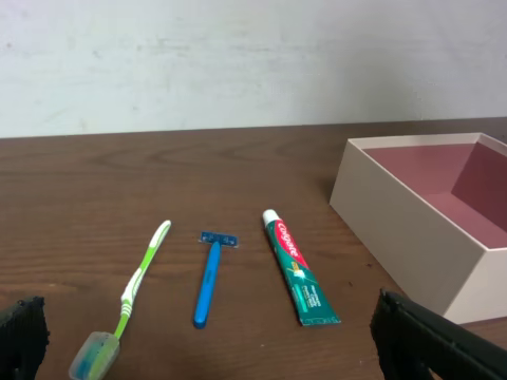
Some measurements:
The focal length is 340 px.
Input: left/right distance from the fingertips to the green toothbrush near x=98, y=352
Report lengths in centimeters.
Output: Left: 8 cm
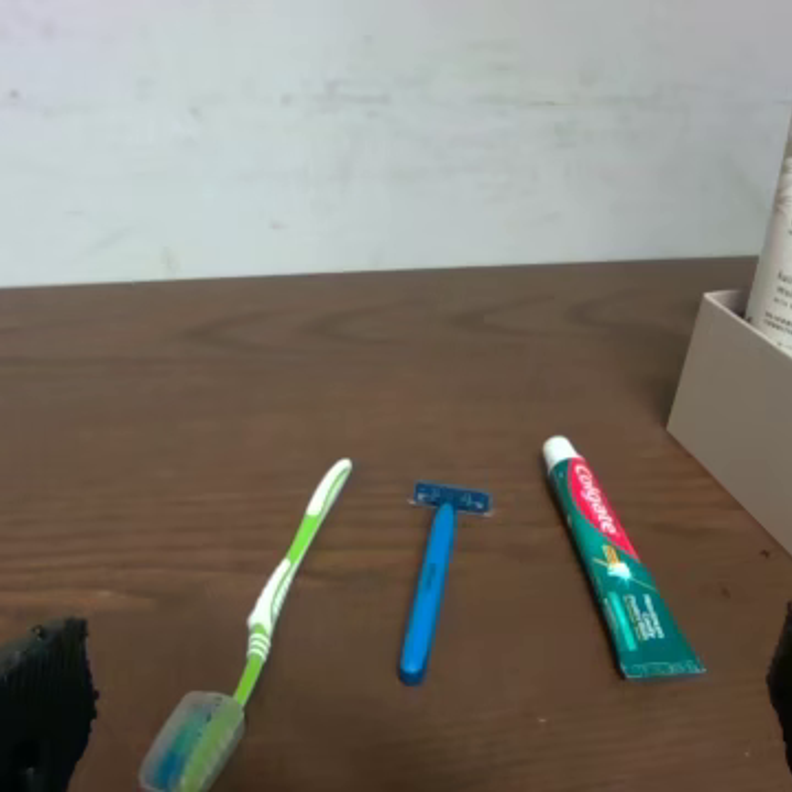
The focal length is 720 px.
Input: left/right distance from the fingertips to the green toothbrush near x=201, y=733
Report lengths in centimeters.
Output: Left: 8 cm
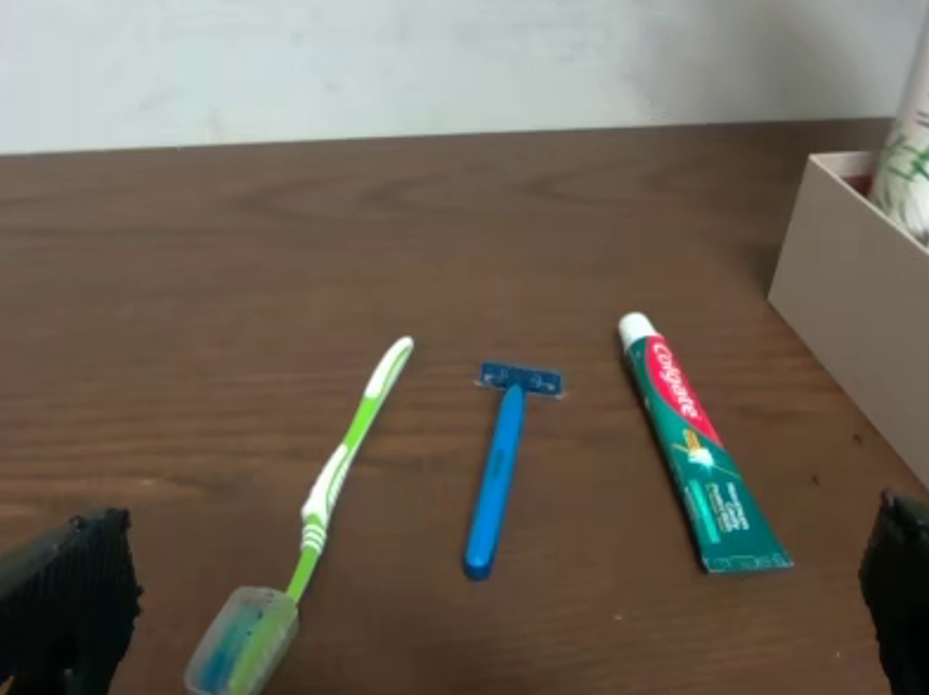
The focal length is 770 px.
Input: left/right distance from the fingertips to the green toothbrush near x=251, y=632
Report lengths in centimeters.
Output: Left: 8 cm
